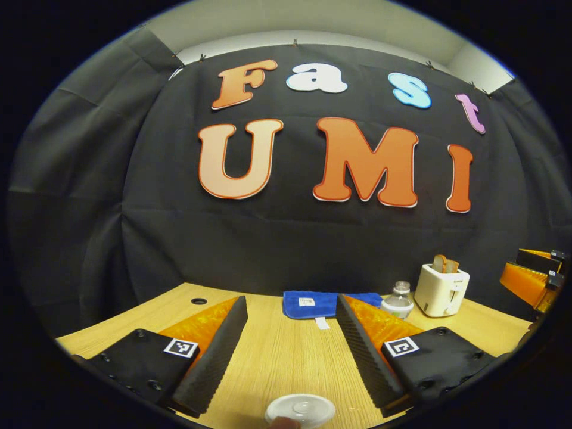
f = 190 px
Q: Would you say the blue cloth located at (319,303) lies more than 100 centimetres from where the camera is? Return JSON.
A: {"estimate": false}
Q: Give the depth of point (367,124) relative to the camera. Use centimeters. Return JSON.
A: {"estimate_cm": 55.7}
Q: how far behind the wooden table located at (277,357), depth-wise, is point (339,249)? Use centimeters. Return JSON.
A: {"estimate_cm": 30.5}
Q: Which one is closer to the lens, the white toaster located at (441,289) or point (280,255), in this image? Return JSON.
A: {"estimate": "white toaster located at (441,289)"}
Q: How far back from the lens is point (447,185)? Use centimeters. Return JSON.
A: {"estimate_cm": 52.1}
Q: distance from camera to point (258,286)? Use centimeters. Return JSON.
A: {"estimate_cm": 65.1}
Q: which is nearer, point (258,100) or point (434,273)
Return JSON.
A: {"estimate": "point (434,273)"}
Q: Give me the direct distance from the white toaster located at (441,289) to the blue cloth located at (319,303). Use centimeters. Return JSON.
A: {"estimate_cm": 40.1}
